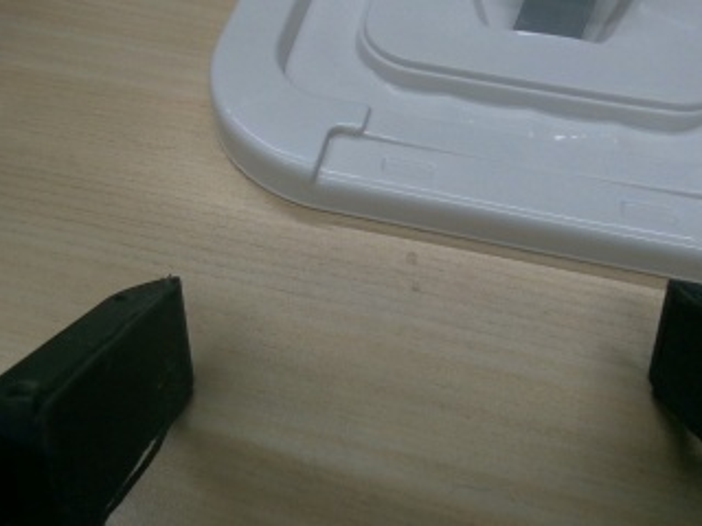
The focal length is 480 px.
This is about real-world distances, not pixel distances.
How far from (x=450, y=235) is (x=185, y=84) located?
87mm

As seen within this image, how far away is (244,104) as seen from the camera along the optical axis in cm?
11.3

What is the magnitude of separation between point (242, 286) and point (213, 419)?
2.8cm

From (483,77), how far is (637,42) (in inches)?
1.70

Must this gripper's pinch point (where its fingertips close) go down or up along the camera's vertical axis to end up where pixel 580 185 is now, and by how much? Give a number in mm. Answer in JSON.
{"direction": "up", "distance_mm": 24}

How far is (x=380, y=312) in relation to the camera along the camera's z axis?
0.333 ft

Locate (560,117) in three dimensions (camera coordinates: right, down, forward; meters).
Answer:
(0.052, -0.036, 0.116)

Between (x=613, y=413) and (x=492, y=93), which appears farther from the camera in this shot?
(x=492, y=93)

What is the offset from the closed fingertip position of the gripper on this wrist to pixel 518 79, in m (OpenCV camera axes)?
(0.027, -0.052, 0.005)

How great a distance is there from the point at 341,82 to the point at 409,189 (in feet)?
0.13

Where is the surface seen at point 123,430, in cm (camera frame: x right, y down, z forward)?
(-3.0, 2.2, 6.4)

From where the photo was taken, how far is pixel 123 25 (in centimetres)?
15.0

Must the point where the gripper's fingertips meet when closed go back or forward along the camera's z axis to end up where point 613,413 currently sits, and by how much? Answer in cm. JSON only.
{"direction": "back", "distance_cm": 2.2}

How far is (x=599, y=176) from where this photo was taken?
104mm

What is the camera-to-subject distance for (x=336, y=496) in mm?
86

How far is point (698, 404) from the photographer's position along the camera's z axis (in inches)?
2.79

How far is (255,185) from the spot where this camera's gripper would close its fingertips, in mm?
47

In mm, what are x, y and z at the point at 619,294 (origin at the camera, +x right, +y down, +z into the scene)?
(58, 7, 100)

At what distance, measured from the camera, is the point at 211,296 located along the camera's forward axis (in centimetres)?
10.5

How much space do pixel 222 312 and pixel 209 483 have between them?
0.110 feet

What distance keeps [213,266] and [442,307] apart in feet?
0.17

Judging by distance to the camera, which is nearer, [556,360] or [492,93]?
[556,360]

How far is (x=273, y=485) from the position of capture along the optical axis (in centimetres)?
8.7

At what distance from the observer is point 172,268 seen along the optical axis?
0.358 ft

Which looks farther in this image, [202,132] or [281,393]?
[202,132]
